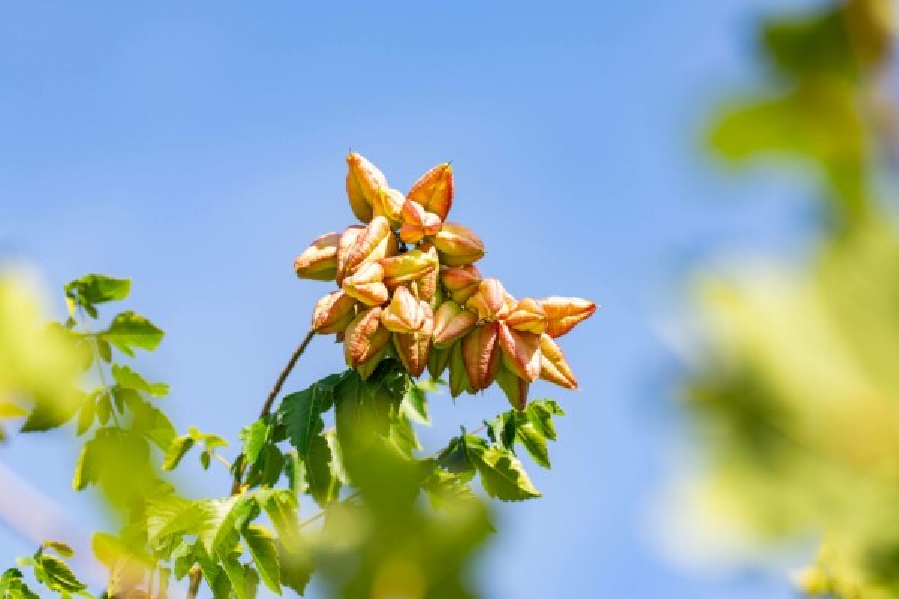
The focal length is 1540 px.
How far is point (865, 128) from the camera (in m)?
0.450
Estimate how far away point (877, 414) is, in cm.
44.2
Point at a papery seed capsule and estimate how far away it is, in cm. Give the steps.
Position in the image: (363, 186)
Edges: (358, 154), (366, 222)
Span in pixels = √((366 - 358)² + (222 - 154)²) = 68 px
True span ≈ 4.4 cm
Depth = focal length · true span / span in pixels = 1540 · 4.4 / 68 = 99.6 cm
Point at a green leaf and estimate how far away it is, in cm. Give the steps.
Position in the image: (307, 412)
Edges: (291, 444), (331, 375)
Span in pixels = √((331 - 291)² + (444 - 375)²) = 80 px
True span ≈ 4.8 cm
Depth = focal length · true span / span in pixels = 1540 · 4.8 / 80 = 92.4 cm
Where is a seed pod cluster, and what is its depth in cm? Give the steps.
Position in the image: (432, 294)
Edges: (327, 234), (576, 387)
Span in pixels = √((576 - 327)² + (387 - 234)²) = 292 px
True span ≈ 18.1 cm
Depth = focal length · true span / span in pixels = 1540 · 18.1 / 292 = 95.5 cm
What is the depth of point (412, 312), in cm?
91.3
